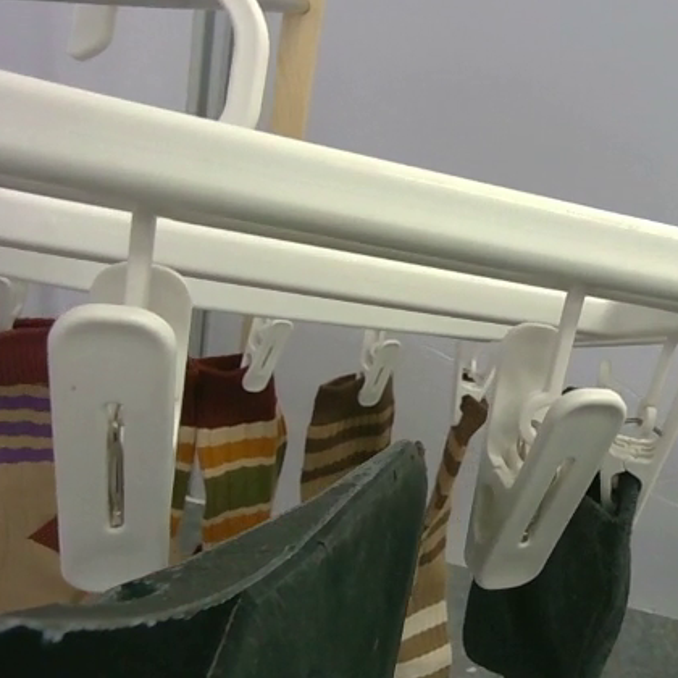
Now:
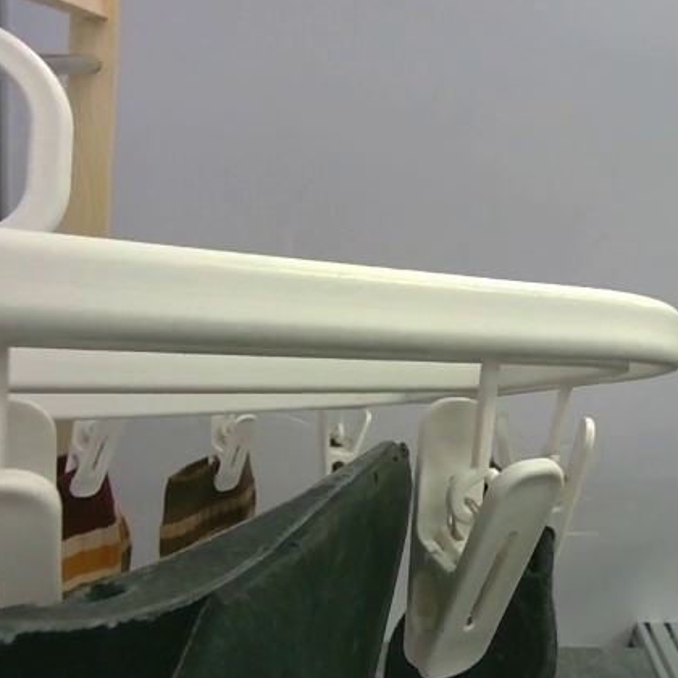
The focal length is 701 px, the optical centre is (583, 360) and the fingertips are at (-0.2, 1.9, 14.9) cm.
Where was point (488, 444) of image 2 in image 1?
[562, 372]
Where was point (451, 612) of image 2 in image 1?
[506, 525]
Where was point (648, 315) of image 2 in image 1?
out of view
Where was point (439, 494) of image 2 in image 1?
[511, 416]
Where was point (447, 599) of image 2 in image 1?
[505, 513]
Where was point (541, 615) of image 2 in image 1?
[614, 560]
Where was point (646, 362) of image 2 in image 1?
out of view
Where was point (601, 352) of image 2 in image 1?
out of view
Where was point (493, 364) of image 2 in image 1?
[577, 293]
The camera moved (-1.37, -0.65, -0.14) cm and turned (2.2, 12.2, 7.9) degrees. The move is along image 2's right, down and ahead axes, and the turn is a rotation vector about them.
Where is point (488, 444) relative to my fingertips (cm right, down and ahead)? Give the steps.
Match in image 1: (562, 372)
Lens distortion: small
Corrected for the turn = (562, 372) rotated by (-2.2, -12.2, -7.9) degrees = (413, 413)
Shift in x = 413 - 488 = -75 px
Pixels from centre = 413 - 583 = -170 px
Depth = (focal length · move right - pixels from centre · move ahead) / shift = (701 · (-1.37) - (-170) · (-0.14)) / (-75) = (-960.37 - 23.8) / (-75) = -984.17 / (-75) = 13.1 cm
Right of the camera = (x - centre x) · depth / focal length = (488 - 583) · 13.1 / 701 = -1.8 cm
Down from the camera = (y - centre y) · depth / focal length = (444 - 360) · 13.1 / 701 = 1.6 cm
From the fingertips = (right, down, depth) - fingertips = (-1.8, 1.6, 13.1) - (-0.2, 1.9, 14.9) = (-1.6, -0.3, -1.8) cm
Would closing now pinch that exact spot? maybe
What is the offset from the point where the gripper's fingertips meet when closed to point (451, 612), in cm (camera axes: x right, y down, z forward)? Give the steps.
Match in image 1: (506, 525)
Lens distortion: small
Corrected for the turn = (506, 525) rotated by (-2.2, -12.2, -7.9) degrees = (375, 582)
Shift in x = 375 - 451 = -76 px
Pixels from centre = 375 - 583 = -208 px
Depth = (focal length · move right - pixels from centre · move ahead) / shift = (701 · (-1.37) - (-208) · (-0.14)) / (-76) = (-960.37 - 29.12) / (-76) = -989.49 / (-76) = 13.0 cm
Right of the camera = (x - centre x) · depth / focal length = (451 - 583) · 13.0 / 701 = -2.4 cm
Down from the camera = (y - centre y) · depth / focal length = (612 - 360) · 13.0 / 701 = 4.7 cm
From the fingertips = (right, down, depth) - fingertips = (-2.4, 4.7, 13.0) - (-0.2, 1.9, 14.9) = (-2.2, 2.8, -1.9) cm
Would closing now pinch that exact spot? maybe
